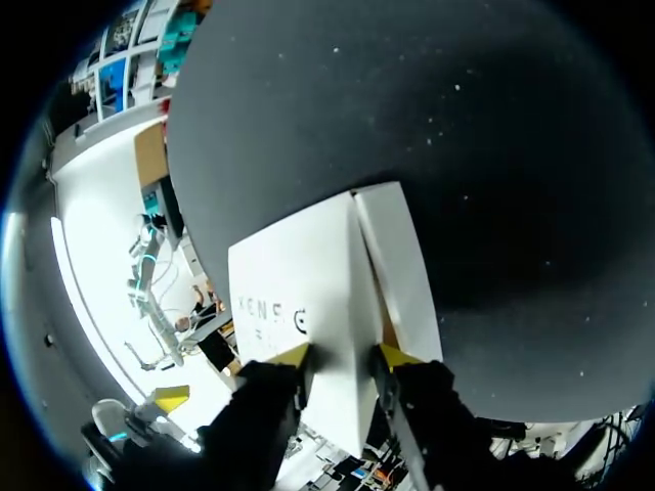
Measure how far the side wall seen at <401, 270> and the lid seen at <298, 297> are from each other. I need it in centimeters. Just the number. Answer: 5.8
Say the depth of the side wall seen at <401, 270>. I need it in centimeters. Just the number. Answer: 10.9
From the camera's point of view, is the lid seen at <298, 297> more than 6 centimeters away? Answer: yes
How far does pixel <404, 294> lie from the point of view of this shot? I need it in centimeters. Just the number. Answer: 11.0
